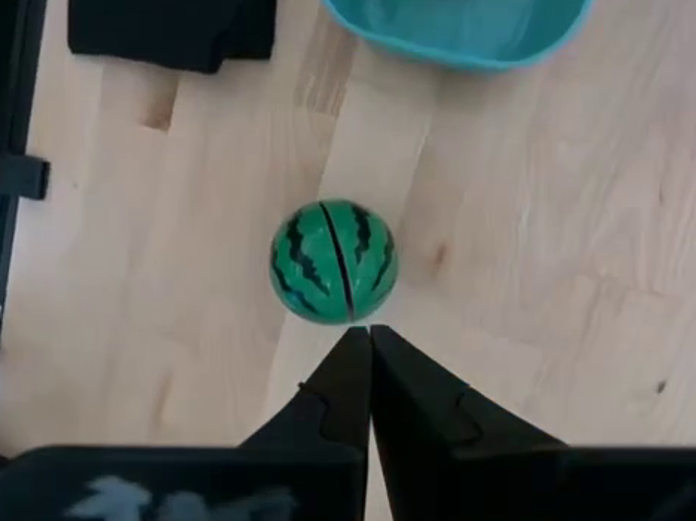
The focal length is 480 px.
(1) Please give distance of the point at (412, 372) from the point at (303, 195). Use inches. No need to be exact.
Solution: approximately 8 in
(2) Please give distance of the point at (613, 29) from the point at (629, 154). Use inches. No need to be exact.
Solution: approximately 2 in
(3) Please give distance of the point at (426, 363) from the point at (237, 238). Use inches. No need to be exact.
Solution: approximately 8 in
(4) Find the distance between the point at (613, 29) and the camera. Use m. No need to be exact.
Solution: approximately 0.23 m
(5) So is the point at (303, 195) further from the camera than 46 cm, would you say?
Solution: no
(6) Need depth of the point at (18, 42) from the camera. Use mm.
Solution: approximately 276 mm
